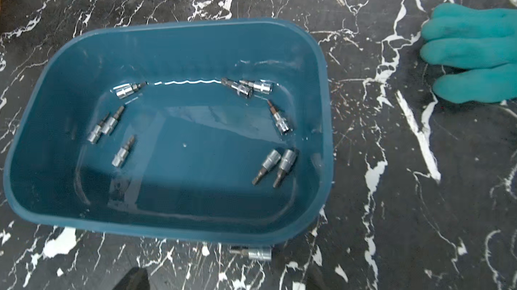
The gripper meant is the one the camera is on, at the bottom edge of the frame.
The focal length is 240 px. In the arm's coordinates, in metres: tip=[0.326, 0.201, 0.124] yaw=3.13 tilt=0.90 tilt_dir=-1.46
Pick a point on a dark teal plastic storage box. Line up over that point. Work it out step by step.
Dark teal plastic storage box: at (181, 190)
Spot straight below the gripper: (250, 268)
Gap right in the image ≈ -0.062 m
Gap up in the image ≈ 0.060 m
Image right, in the arm's axes = (cos(yaw), sin(yaw)) = (cos(3.13), sin(3.13)) = (-1.000, 0.012)
Image up, in the arm's axes = (-sin(yaw), cos(yaw)) = (-0.012, -1.000)
Move = gap right * image right + gap up * image up = -0.062 * (-1.000, 0.012) + 0.060 * (-0.012, -1.000) = (0.061, -0.061) m
Target = tip + move = (0.326, 0.201) + (0.061, -0.061) = (0.387, 0.140) m
Distance to move = sqrt(0.061^2 + (-0.061)^2) = 0.086 m
Already lined up (within 0.02 m)? 0.086 >= 0.02, so no
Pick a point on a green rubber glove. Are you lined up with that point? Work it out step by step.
Green rubber glove: at (513, 56)
Spot straight below the gripper: (250, 268)
Gap right in the image ≈ 0.229 m
Gap up in the image ≈ 0.156 m
Image right, in the arm's axes = (cos(yaw), sin(yaw)) = (cos(3.13), sin(3.13)) = (-1.000, 0.012)
Image up, in the arm's axes = (-sin(yaw), cos(yaw)) = (-0.012, -1.000)
Move = gap right * image right + gap up * image up = 0.229 * (-1.000, 0.012) + 0.156 * (-0.012, -1.000) = (-0.231, -0.153) m
Target = tip + move = (0.326, 0.201) + (-0.231, -0.153) = (0.095, 0.048) m
Distance to move = sqrt((-0.231)^2 + (-0.153)^2) = 0.277 m
Lined up (within 0.02 m)? 0.277 >= 0.02, so no
